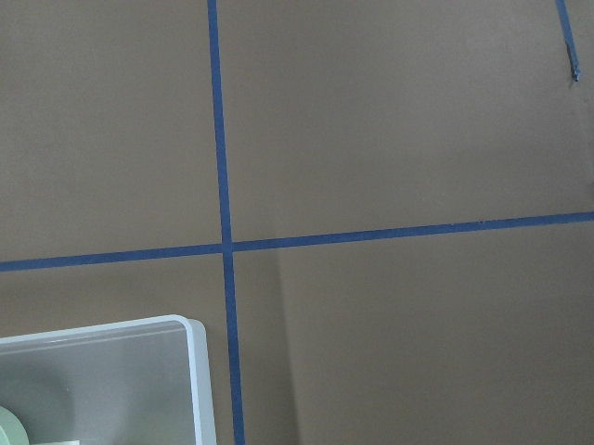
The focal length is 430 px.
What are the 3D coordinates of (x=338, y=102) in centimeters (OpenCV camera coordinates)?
(4.4, -13.3, 46.8)

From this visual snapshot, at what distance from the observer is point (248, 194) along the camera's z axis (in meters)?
0.449

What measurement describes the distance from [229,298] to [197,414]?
0.132 meters

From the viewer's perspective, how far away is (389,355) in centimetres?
42.7

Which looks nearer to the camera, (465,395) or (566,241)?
(465,395)

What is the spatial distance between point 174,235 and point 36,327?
0.159m

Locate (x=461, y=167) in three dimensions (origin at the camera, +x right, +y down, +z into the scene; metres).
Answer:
(0.175, -0.062, 0.460)

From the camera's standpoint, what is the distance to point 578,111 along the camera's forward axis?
18.66 inches

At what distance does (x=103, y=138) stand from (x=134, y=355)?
0.739ft

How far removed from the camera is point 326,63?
0.474 meters

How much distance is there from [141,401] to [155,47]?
0.368m

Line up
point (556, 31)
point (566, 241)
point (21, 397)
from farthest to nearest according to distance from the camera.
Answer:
point (556, 31) → point (566, 241) → point (21, 397)

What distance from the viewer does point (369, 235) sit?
446 mm

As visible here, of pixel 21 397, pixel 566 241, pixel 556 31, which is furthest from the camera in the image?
pixel 556 31

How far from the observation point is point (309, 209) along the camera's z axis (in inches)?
17.65

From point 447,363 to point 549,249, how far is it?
0.161 metres

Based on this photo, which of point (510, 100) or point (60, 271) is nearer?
point (60, 271)

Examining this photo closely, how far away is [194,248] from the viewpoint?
43.8 cm

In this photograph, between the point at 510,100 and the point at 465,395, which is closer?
the point at 465,395

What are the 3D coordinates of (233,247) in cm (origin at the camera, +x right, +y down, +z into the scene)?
(-6.5, 2.2, 44.0)

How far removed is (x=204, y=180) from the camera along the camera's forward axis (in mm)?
450

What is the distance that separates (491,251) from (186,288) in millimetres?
314

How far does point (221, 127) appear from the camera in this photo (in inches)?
18.09
